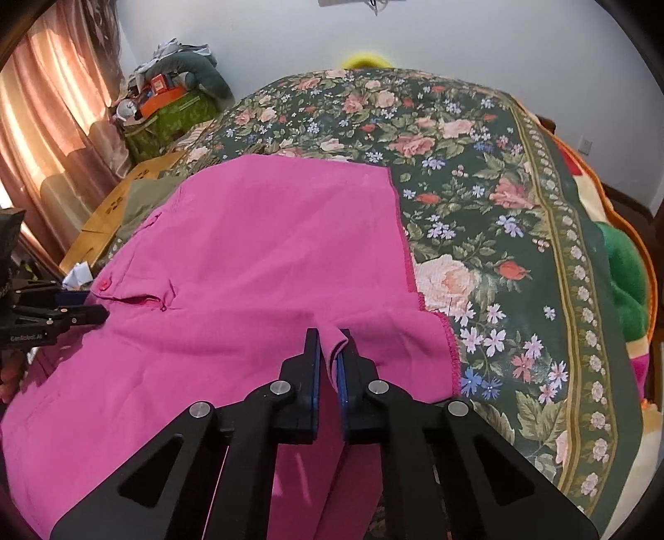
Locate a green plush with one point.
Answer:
(623, 283)

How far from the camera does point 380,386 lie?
76 mm

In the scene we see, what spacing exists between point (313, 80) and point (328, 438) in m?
0.658

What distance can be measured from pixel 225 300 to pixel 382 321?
0.339ft

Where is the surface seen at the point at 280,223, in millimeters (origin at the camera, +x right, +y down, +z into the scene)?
(-38, -44, 212)

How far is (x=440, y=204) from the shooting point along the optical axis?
22.5cm

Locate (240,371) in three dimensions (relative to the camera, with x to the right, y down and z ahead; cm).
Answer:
(-4.7, 5.3, 13.0)

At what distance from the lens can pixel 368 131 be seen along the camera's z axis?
32.4 centimetres

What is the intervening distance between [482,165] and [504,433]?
267 millimetres

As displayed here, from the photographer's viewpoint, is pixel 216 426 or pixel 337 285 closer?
pixel 216 426

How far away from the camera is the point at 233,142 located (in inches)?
18.77

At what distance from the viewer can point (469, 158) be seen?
0.244 metres

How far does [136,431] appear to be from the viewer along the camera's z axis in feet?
0.333

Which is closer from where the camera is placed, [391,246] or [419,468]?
[419,468]

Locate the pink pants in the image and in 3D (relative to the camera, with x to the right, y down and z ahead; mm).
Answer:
(270, 249), at (-43, -20, 198)

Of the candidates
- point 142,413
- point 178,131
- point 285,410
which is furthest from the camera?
point 178,131

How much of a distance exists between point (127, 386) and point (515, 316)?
0.830ft

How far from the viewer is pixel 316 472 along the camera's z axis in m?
0.096

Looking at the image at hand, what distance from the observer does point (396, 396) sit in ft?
0.232
